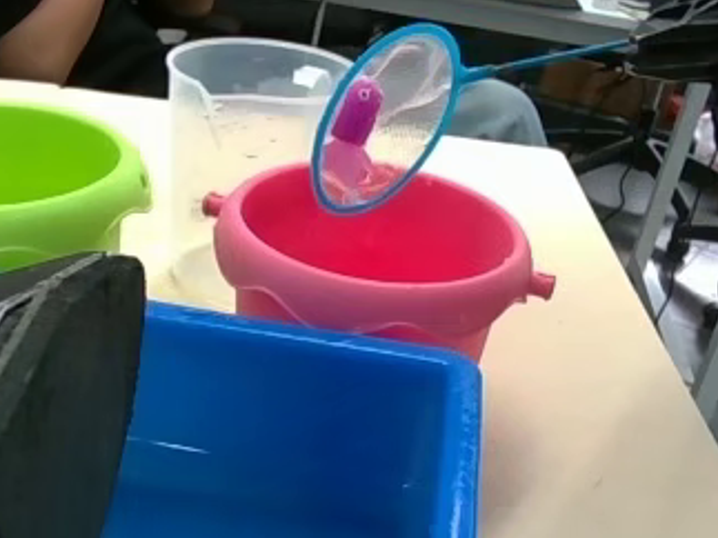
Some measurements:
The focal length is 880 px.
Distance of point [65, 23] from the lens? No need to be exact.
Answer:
37 in
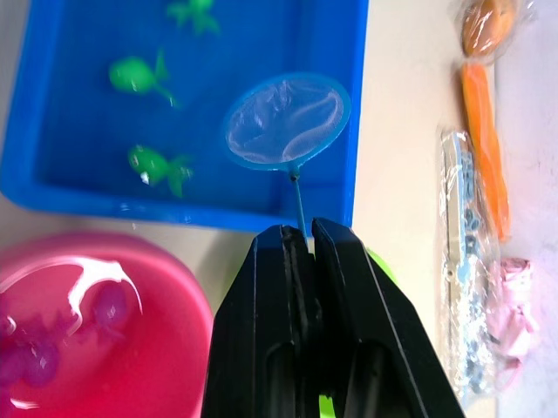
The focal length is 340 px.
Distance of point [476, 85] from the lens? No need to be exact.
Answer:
18 in
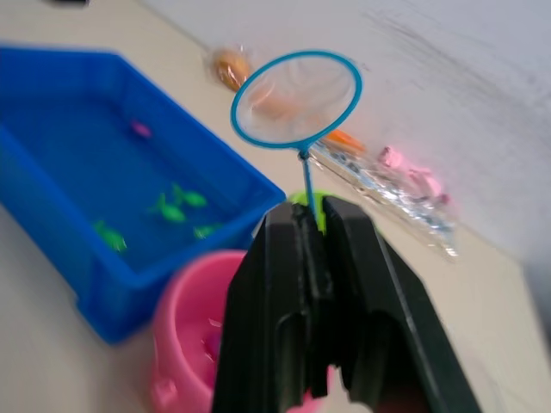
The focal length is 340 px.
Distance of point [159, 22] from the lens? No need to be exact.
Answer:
30 in
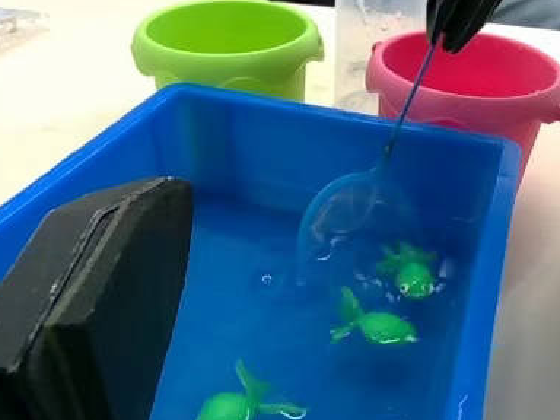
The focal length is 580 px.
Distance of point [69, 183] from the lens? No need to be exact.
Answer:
10 in
